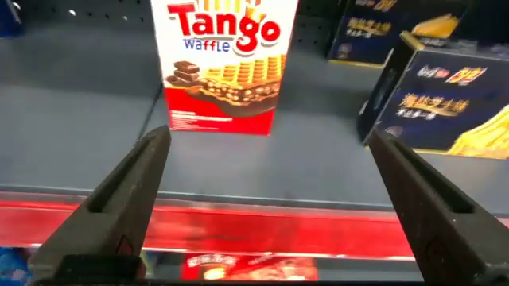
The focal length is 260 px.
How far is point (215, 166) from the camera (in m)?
0.231
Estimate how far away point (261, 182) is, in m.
0.225
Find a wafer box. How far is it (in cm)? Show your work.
Position in the image: (223, 67)
Edges: (161, 67), (284, 67)
Apparent size = 284 − 161 = 123 px
Real size ≈ 9.9 cm
Depth = focal length × real size / apparent size = 260 × 9.9 / 123 = 20.9 cm
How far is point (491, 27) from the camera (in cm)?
38.0
